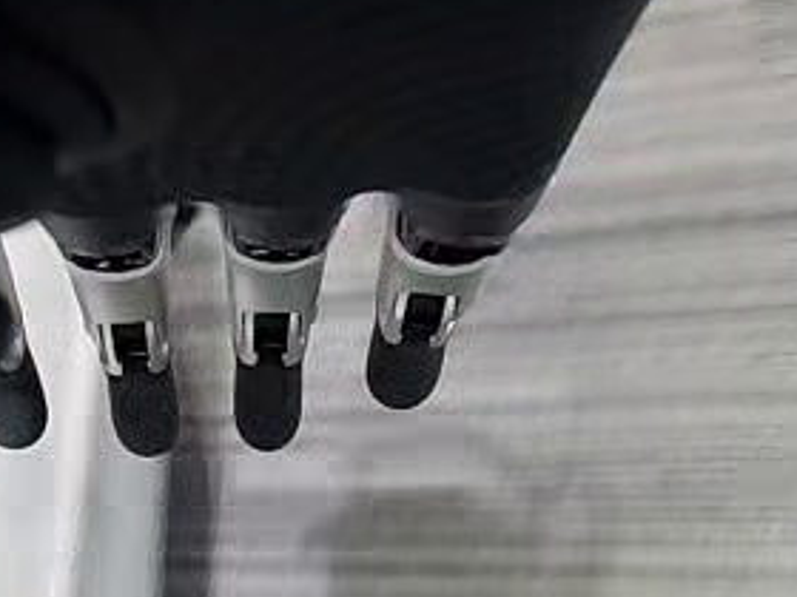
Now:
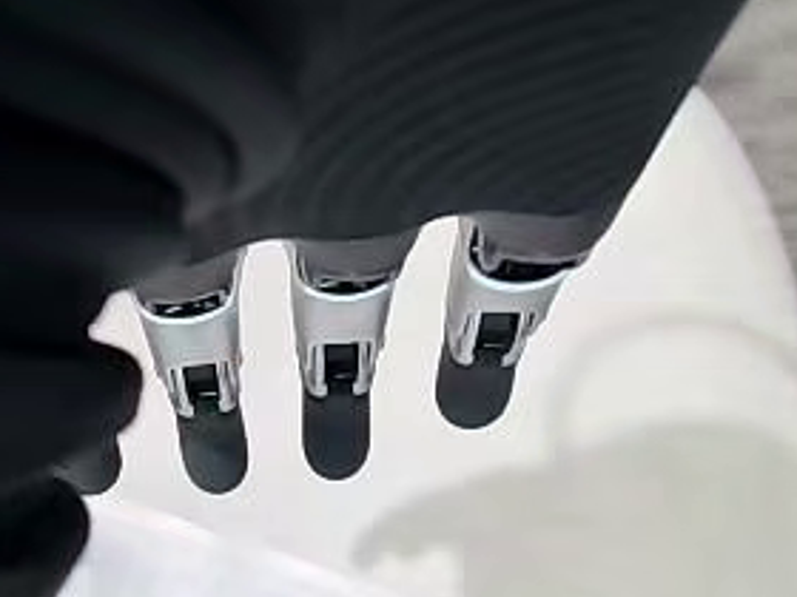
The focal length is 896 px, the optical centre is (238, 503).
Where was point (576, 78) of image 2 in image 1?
on the gripper
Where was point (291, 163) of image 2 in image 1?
on the gripper
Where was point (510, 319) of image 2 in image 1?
on the gripper
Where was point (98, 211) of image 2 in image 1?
on the gripper
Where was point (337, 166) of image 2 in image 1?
on the gripper
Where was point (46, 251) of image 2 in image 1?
on the gripper
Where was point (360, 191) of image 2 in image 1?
on the gripper
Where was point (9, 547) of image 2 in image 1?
on the gripper
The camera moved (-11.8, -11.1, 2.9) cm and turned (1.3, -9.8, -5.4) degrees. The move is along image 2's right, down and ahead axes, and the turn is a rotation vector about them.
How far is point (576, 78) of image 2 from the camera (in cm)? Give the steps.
Same point in image 1: it moves with the camera, so can't triangulate
Depth: about 7.8 cm
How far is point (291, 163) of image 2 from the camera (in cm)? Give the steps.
Same point in image 1: it moves with the camera, so can't triangulate
Depth: about 8.1 cm
